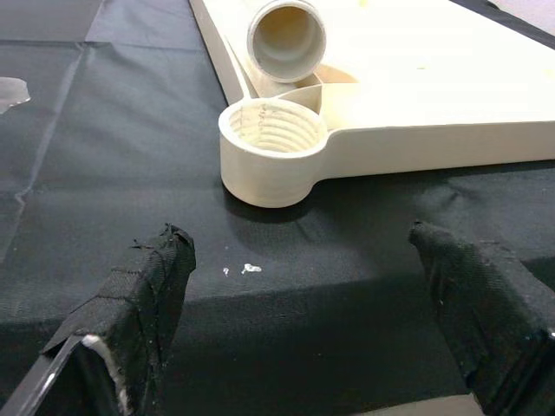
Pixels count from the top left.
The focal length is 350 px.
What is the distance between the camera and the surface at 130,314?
In camera coordinates, the surface at 130,314 has a depth of 64 millimeters.

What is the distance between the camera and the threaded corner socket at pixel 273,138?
In camera coordinates, the threaded corner socket at pixel 273,138 has a depth of 204 millimeters.

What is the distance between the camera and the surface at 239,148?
In camera coordinates, the surface at 239,148 has a depth of 170 millimeters.

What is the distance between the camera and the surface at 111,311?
In camera coordinates, the surface at 111,311 has a depth of 62 millimeters.

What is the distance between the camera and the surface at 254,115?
In camera coordinates, the surface at 254,115 has a depth of 201 millimeters.

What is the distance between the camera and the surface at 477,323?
In camera coordinates, the surface at 477,323 has a depth of 73 millimeters.

